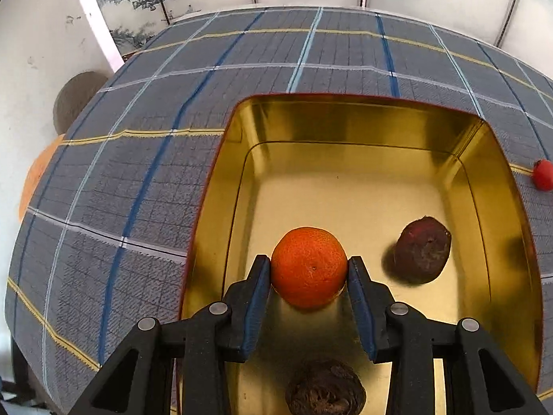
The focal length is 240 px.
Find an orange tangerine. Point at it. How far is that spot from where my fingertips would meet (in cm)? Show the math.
Where the fingertips would meet: at (306, 261), depth ≈ 13.1 cm
Orange tangerine: at (308, 266), depth ≈ 10.8 cm
Forward = object depth − fingertip depth = 10.8 − 13.1 = -2.3 cm
Right of the fingertips ≈ 0.1 cm
Down from the fingertips ≈ -0.3 cm
Distance = √(forward² + right² + down²) = √((-2.3)² + 0.1² + (-0.3)²) = 2.3 cm
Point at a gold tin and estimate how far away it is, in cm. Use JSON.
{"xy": [346, 116], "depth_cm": 15.6}
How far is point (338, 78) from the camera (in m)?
0.23
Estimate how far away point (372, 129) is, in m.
0.17
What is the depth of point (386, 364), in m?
0.11
